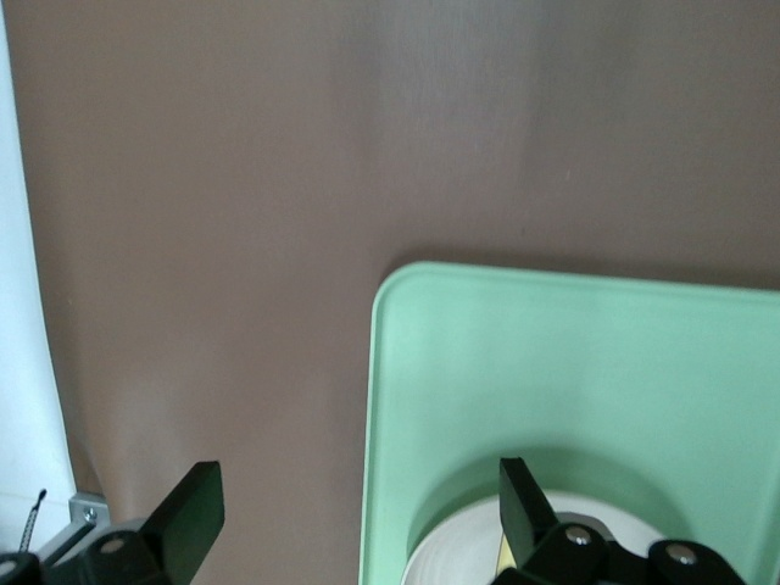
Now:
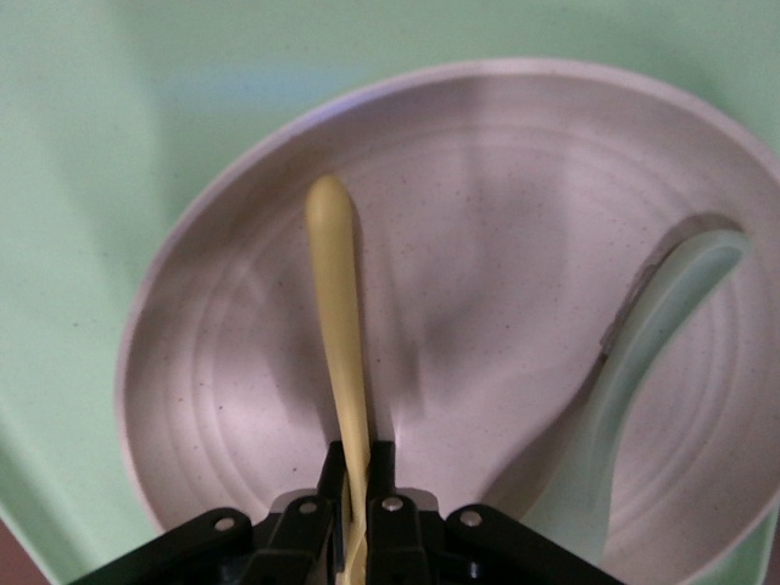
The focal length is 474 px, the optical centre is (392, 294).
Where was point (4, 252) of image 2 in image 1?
[416, 486]
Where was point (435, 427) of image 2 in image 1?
out of view
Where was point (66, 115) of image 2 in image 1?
[466, 454]
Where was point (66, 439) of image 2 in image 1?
[393, 558]
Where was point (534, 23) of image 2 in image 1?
[649, 480]
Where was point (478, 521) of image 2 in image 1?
on the gripper
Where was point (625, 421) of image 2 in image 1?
out of view
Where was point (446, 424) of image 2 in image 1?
out of view
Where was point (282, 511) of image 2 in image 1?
on the gripper
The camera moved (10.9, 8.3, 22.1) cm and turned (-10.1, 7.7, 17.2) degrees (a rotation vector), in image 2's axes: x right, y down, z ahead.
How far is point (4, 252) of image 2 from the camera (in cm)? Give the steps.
Match in image 1: (416, 486)
Lens distortion: small
Without the rotation = (416, 486) rotated by (10.1, -7.7, -17.2) degrees = (394, 389)
Parallax in x = 394 − 4 = 390 px
Pixels from centre = 394 − 392 = 2 px
Depth = (focal length × move right − pixels from centre × move ahead) ÷ parallax = (474 × 10.9 − 2 × 22.1) ÷ 390 = (5166.6 − 44.2) ÷ 390 = 5122.4 ÷ 390 = 13.1 cm
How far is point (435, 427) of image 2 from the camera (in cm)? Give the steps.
Match in image 1: out of view, so can't triangulate
Depth ≈ 15.6 cm
